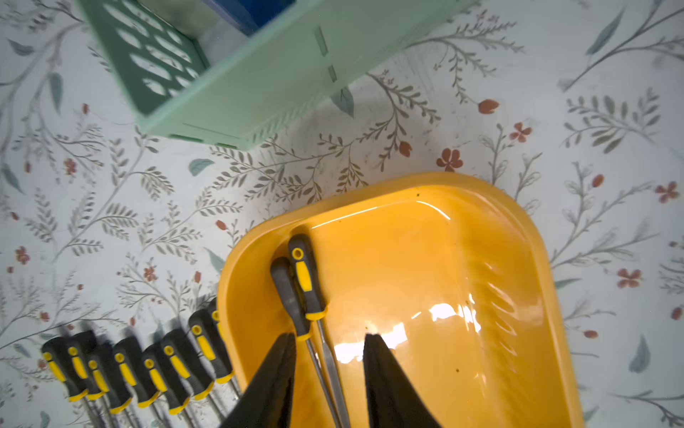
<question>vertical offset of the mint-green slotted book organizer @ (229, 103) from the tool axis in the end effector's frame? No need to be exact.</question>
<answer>0.08 m up</answer>
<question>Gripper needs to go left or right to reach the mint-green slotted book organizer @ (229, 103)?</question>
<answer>left</answer>
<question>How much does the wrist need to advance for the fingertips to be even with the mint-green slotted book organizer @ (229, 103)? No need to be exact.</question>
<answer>about 0.06 m</answer>
